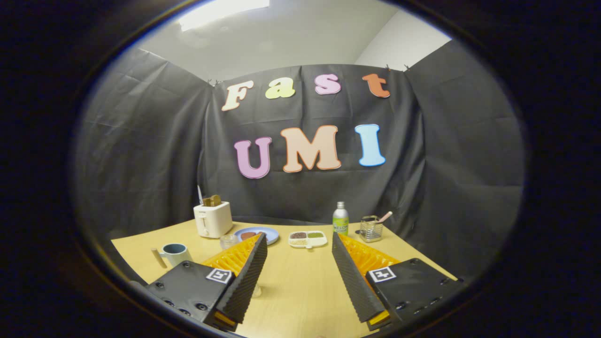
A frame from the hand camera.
(1) Which is farther out, pixel (211, 149) or pixel (359, 126)?
Solution: pixel (211, 149)
(2) Which is farther out, pixel (206, 195) or pixel (378, 162)?
Solution: pixel (206, 195)
(3) So how far is pixel (428, 123) from pixel (211, 149)? Round it.
Solution: around 157 centimetres
(4) Report the point-to-point distance between pixel (378, 162) and pixel (346, 156). Round it.
Solution: around 20 centimetres
